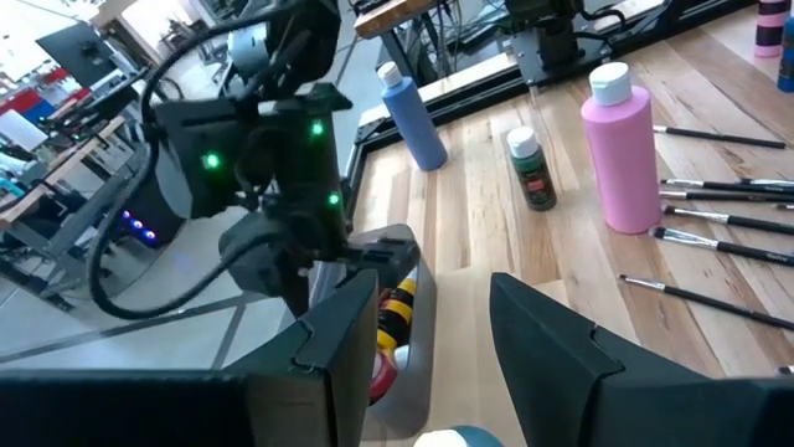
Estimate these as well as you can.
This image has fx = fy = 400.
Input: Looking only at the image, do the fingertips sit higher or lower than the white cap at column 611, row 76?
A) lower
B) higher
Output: A
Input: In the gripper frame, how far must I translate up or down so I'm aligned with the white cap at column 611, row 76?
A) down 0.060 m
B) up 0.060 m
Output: B
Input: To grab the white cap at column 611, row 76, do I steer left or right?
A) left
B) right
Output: B
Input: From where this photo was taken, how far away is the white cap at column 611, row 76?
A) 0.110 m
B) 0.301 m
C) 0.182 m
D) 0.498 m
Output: B
